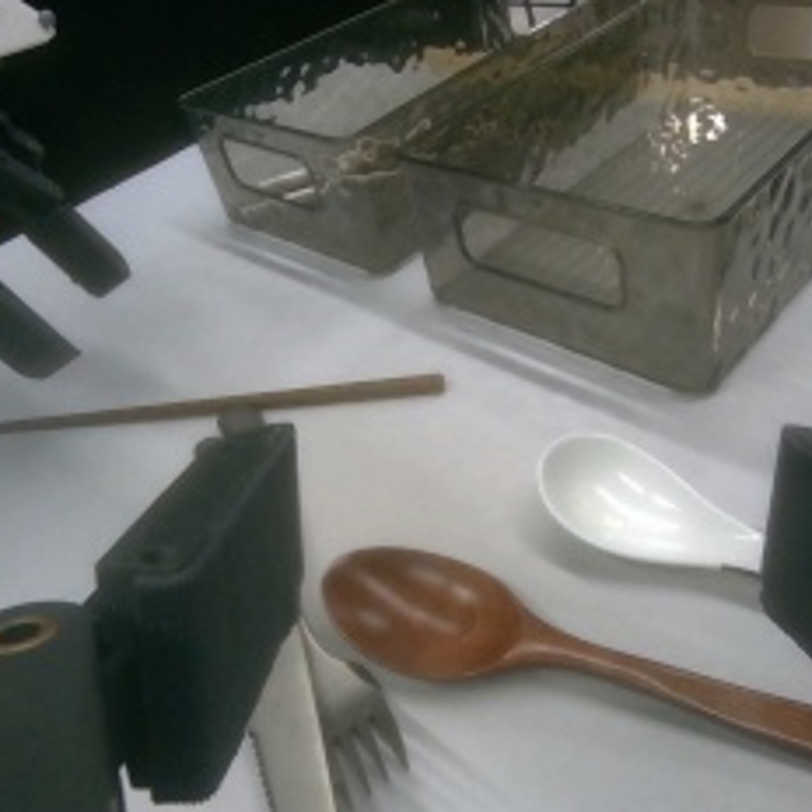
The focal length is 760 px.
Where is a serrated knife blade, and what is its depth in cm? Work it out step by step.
Position in the image: (281, 726)
Edges: (257, 746), (318, 733)
Apparent size = sqrt((318 - 257)^2 + (746 - 733)^2) = 62 px
True size ≈ 1.7 cm
Depth = focal length * true size / apparent size = 760 * 1.7 / 62 = 20.8 cm
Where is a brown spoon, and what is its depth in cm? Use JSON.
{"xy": [425, 614], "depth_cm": 22.6}
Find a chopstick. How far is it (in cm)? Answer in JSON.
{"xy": [407, 386], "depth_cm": 33.1}
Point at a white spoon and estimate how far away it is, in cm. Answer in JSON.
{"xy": [621, 502], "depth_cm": 25.1}
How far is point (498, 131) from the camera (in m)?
0.373
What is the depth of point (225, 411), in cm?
34.3
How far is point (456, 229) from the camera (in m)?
0.328
